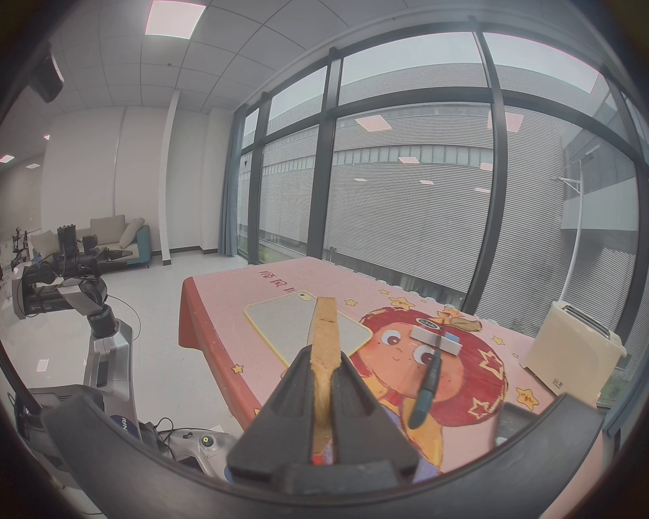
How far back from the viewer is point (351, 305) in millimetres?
486

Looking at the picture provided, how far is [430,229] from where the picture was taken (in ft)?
3.816

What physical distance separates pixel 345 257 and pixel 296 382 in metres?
1.685

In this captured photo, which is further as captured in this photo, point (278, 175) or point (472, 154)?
point (278, 175)

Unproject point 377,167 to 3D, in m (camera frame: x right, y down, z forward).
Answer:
(0.468, -0.787, 1.362)

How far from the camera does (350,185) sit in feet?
5.167

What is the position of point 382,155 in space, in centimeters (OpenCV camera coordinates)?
(50.5, -87.4, 130.9)

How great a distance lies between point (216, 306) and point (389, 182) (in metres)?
1.438

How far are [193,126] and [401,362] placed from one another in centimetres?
439.9

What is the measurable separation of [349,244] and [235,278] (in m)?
1.259

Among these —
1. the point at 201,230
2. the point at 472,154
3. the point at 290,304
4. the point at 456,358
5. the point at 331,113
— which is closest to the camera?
the point at 456,358

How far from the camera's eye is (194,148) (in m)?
2.559

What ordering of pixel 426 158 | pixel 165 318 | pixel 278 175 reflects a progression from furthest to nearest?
pixel 278 175 → pixel 165 318 → pixel 426 158

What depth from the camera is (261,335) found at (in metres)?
0.327

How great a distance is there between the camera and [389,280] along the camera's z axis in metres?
1.432

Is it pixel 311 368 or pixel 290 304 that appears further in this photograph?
pixel 290 304

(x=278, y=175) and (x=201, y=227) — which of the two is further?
(x=201, y=227)

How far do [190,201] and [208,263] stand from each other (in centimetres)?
133.9

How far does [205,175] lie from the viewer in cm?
271.4

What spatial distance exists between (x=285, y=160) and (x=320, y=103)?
851mm

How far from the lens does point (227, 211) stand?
294.7 centimetres

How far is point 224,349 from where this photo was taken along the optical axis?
0.893 ft

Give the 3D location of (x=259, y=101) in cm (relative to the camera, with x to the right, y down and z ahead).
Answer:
(-107.0, -267.5, 225.1)
